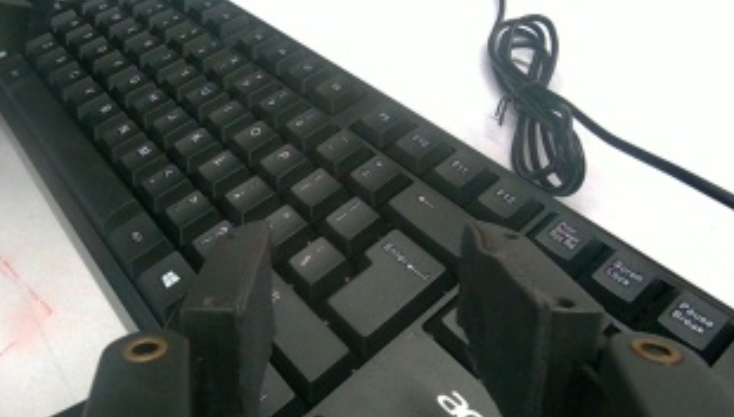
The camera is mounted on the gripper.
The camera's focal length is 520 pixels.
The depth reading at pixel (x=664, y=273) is 15.2 cm.
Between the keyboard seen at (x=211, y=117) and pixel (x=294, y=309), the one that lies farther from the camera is the keyboard seen at (x=211, y=117).
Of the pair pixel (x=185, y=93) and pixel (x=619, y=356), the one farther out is pixel (x=185, y=93).
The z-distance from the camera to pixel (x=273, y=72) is 23.0 cm.
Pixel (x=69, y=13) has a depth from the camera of 27.5 cm.
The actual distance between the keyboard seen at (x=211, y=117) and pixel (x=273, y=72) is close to 4.1 cm.
